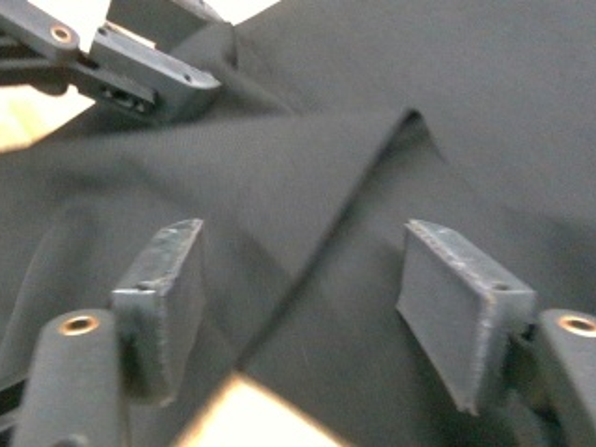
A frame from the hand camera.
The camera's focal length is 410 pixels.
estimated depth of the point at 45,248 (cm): 13
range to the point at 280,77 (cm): 18
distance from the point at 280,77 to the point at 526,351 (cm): 15
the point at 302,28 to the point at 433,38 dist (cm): 6
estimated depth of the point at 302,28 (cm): 19
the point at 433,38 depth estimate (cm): 17
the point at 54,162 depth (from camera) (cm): 14
